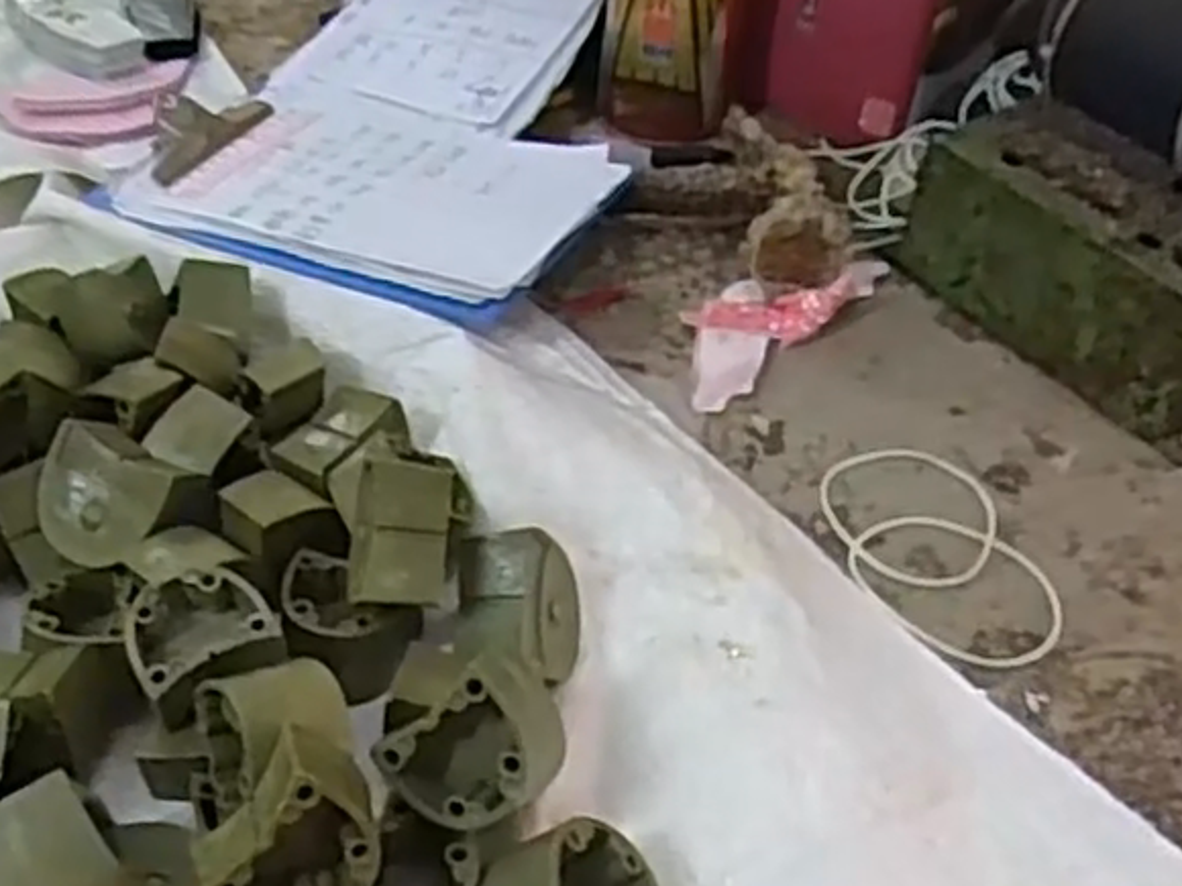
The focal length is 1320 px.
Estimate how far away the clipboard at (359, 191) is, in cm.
62.1
